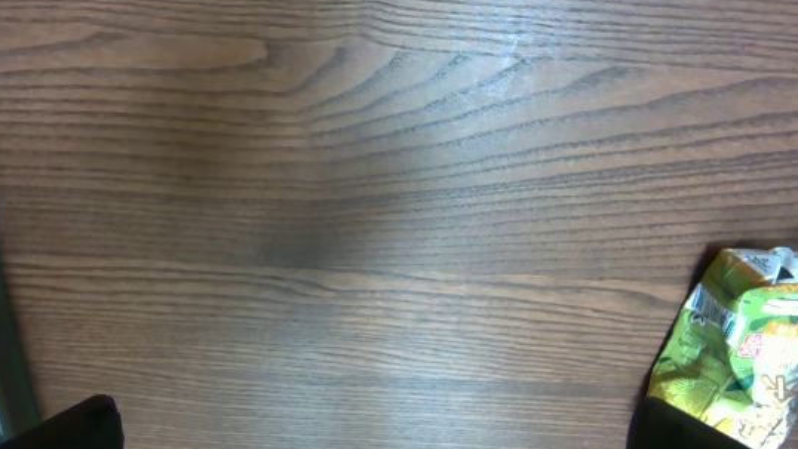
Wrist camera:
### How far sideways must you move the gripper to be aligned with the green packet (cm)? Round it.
Right: 21cm

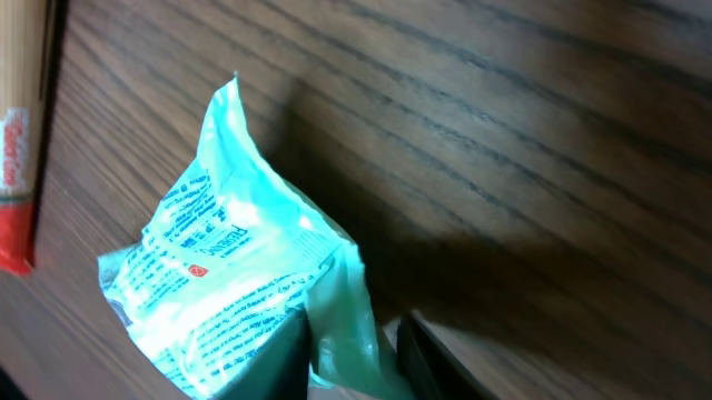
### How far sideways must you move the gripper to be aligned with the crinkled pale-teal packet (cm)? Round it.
Left: 3cm

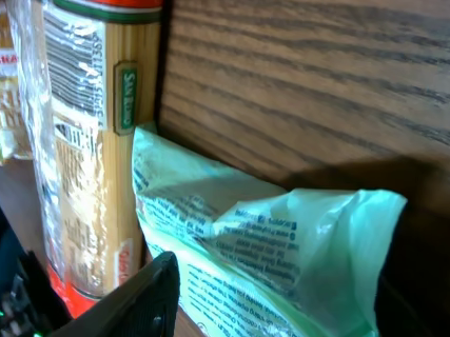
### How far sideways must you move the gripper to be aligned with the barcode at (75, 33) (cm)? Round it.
Left: 7cm

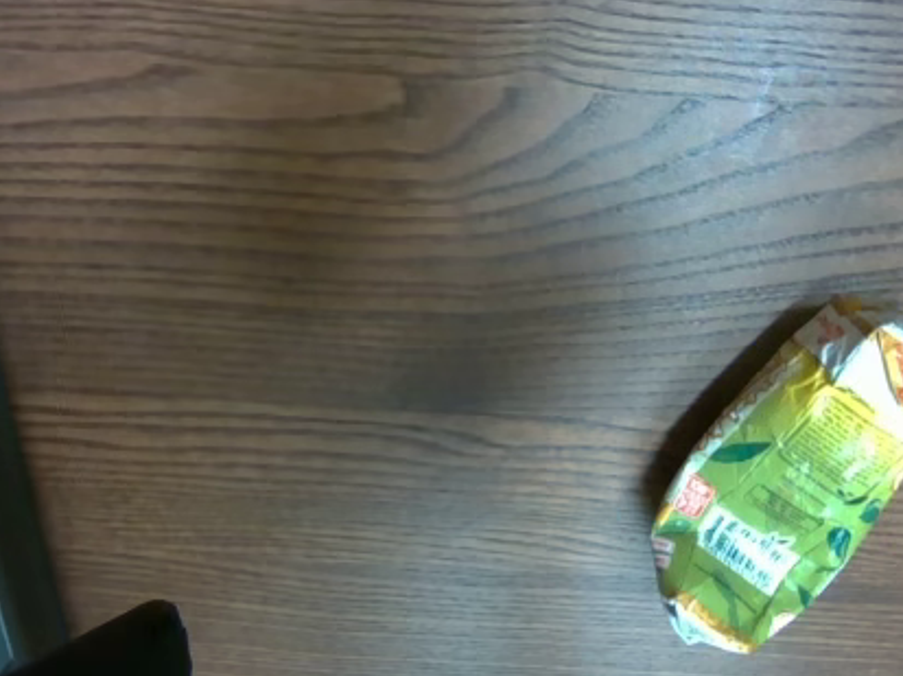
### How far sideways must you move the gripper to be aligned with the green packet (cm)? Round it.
Right: 8cm

